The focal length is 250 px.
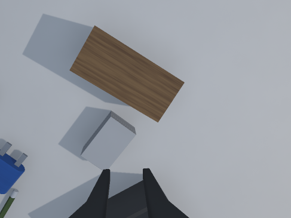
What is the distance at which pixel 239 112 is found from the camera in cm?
31.1

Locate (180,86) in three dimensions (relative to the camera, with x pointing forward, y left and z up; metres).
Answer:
(0.244, -0.033, 0.022)

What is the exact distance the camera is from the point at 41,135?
291mm

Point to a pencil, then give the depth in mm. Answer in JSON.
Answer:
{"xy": [0, 217], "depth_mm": 304}

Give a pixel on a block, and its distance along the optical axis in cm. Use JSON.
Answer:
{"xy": [108, 141], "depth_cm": 27.5}

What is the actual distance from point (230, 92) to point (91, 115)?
16.8 centimetres

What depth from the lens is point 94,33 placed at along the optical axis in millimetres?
223

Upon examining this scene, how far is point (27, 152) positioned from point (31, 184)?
44 millimetres

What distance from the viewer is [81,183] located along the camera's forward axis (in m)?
0.312

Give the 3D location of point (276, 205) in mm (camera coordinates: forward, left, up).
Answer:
(351, -176, -130)

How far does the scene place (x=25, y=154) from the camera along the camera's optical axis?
29.5 cm

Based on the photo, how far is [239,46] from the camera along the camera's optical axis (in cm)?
29.1

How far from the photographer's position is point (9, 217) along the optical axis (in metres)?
0.313

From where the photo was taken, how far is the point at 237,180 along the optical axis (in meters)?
0.335

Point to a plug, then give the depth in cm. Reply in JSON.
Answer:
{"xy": [0, 169], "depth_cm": 27.8}

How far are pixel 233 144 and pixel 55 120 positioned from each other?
0.221m
